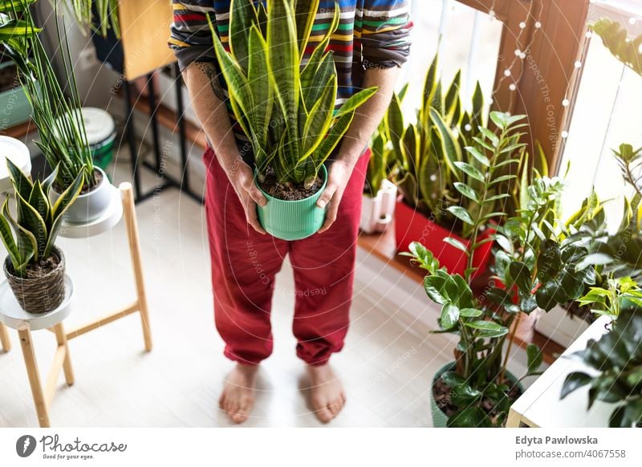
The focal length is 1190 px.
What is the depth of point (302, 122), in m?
2.899
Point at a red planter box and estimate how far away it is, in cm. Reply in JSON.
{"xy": [435, 241], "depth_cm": 368.6}
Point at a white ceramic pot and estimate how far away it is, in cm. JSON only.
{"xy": [87, 202], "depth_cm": 319.5}
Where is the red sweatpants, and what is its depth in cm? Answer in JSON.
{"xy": [262, 264], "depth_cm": 335.6}
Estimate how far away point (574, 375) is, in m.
2.912
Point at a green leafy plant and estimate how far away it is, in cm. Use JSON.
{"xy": [497, 302], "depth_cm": 319.1}
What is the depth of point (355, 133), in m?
3.064
